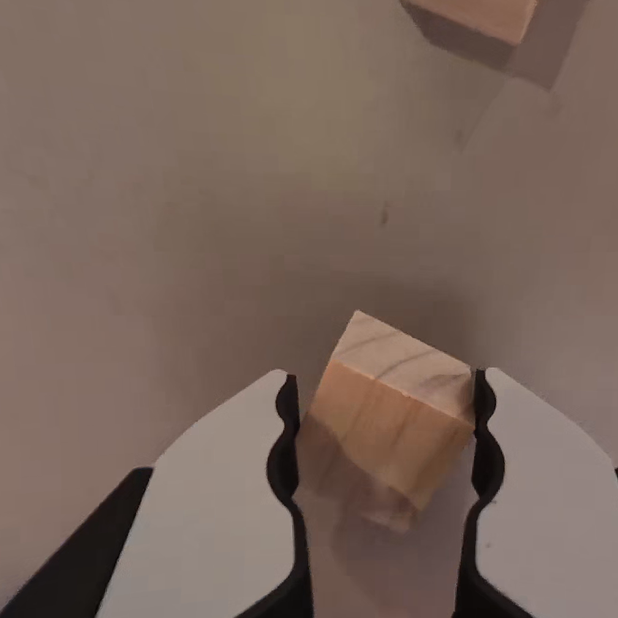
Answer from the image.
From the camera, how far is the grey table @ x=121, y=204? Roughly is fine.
19 centimetres
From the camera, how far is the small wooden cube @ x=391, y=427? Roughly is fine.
12 centimetres
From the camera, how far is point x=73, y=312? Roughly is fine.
20 centimetres
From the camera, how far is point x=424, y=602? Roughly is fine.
17 centimetres
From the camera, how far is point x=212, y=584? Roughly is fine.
7 centimetres
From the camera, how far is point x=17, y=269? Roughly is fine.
21 centimetres
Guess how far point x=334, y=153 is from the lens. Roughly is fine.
17 centimetres
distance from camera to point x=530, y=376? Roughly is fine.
16 centimetres
